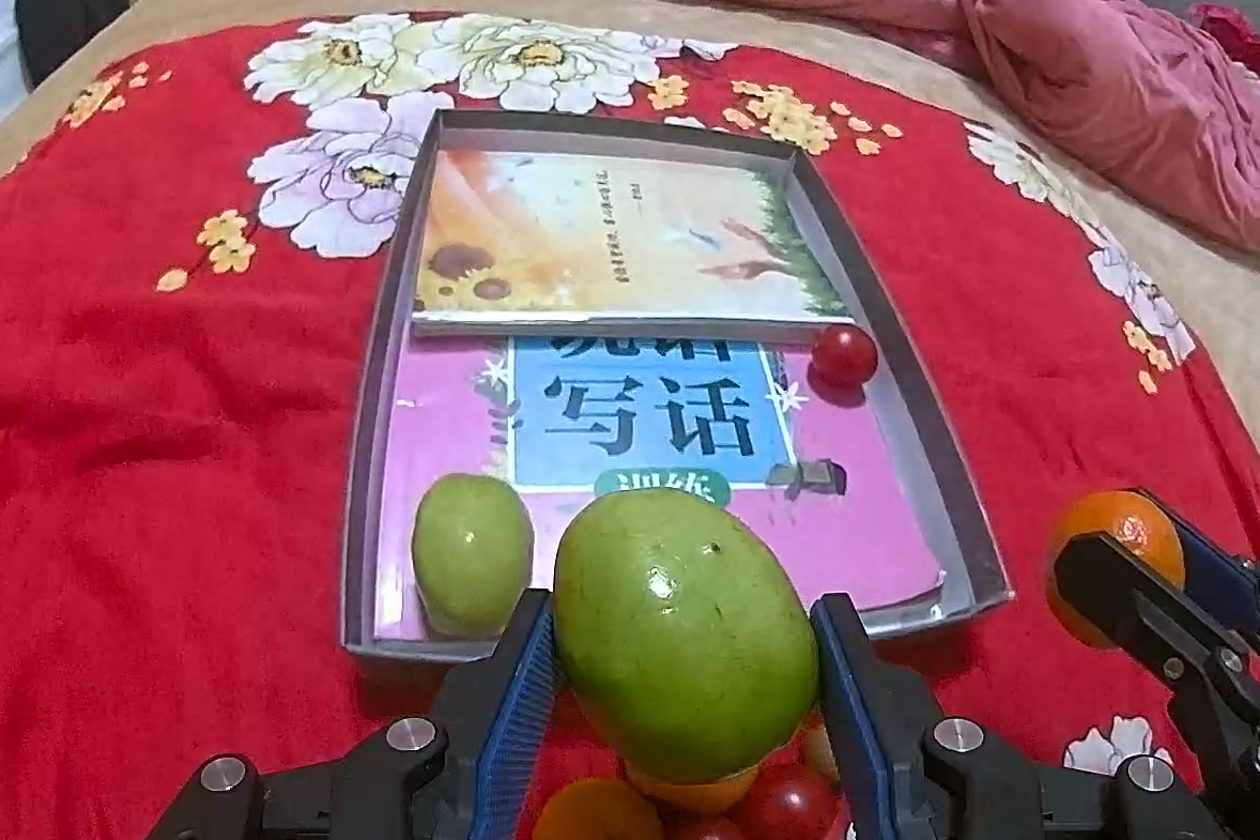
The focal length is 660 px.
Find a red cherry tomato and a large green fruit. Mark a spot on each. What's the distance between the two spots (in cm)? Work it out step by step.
Red cherry tomato: pixel (843, 355), depth: about 28.9 cm
Large green fruit: pixel (686, 631), depth: about 9.4 cm
Difference across the image: about 9.4 cm
Depth difference = 28.9 - 9.4 = 19.5 cm
Distance = sqrt(difference across the image^2 + depth difference^2) = sqrt(9.4^2 + 19.5^2) = 21.6 cm
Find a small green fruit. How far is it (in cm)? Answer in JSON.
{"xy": [472, 551], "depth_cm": 17.7}
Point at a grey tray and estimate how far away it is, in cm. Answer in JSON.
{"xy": [932, 433], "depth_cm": 27.1}
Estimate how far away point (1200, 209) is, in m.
0.594
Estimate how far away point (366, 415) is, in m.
0.206
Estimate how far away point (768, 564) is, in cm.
10.7
